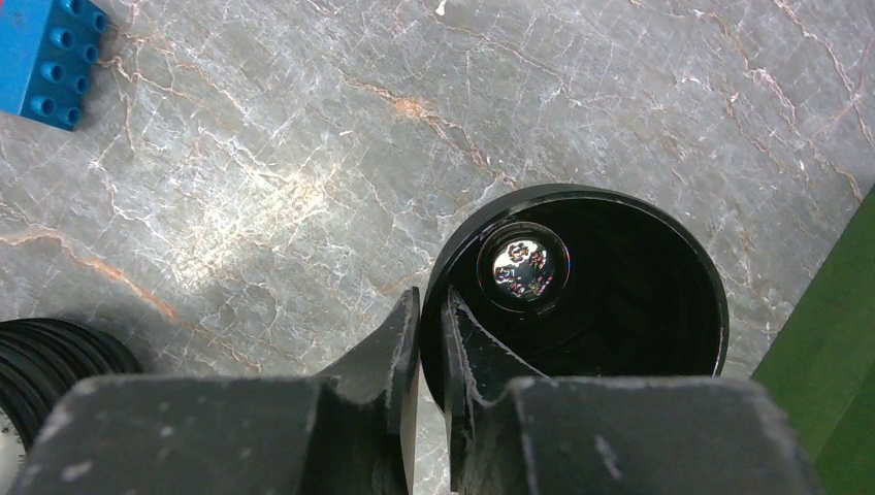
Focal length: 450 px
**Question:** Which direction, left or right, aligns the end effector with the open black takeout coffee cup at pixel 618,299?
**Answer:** Right.

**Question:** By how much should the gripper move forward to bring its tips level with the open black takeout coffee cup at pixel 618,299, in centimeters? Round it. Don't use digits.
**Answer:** One centimetre.

